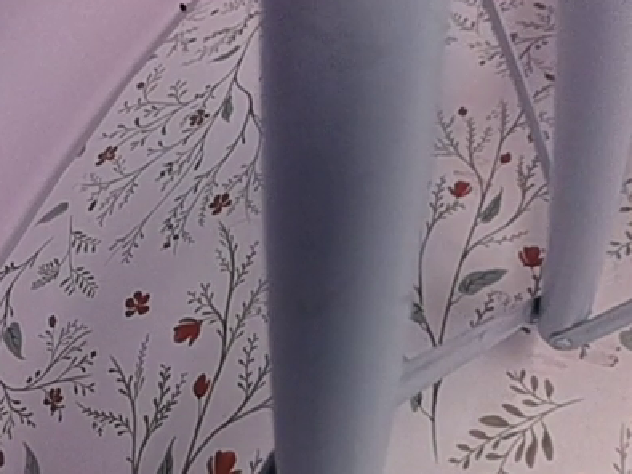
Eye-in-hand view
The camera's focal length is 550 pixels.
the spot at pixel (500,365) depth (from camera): 20.9 centimetres
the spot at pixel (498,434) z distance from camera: 19.3 centimetres
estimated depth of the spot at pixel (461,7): 36.2 centimetres
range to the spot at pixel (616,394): 18.6 centimetres
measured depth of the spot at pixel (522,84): 29.9 centimetres
